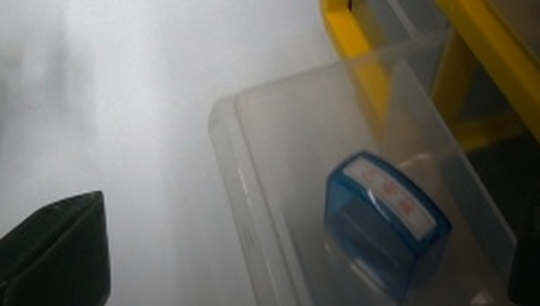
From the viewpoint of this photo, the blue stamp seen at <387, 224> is 16.6 centimetres away.
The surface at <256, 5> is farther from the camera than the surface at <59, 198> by 8.8 centimetres.
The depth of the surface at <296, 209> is 26.2 centimetres.
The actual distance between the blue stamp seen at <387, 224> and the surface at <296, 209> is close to 10.0 centimetres.
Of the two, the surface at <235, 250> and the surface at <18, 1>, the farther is the surface at <18, 1>.
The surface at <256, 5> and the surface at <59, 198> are 20.3 centimetres apart.
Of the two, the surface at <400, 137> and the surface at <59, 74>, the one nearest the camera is the surface at <400, 137>.
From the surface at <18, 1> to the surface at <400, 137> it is 35.4 centimetres.
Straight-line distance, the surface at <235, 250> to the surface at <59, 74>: 19.6 centimetres.
